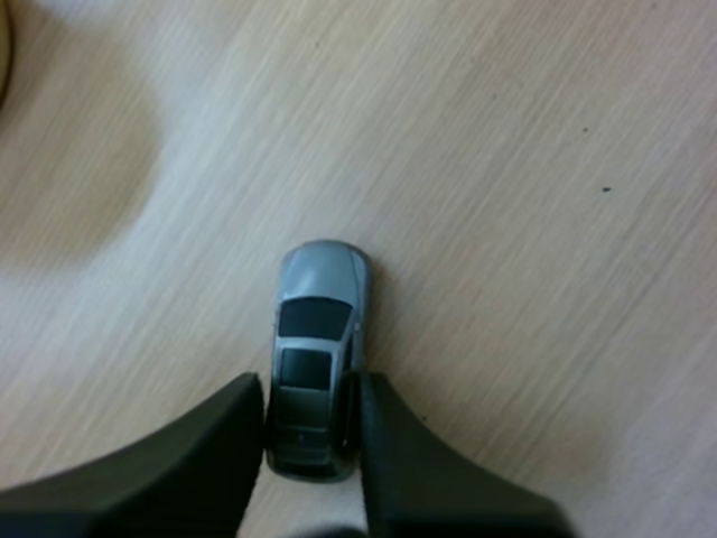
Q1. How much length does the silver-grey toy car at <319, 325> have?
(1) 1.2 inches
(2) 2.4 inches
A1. 2

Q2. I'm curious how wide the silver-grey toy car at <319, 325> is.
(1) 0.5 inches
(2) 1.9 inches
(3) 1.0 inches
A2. 3

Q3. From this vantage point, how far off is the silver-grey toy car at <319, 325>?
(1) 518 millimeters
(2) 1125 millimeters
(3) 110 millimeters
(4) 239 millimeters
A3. 3

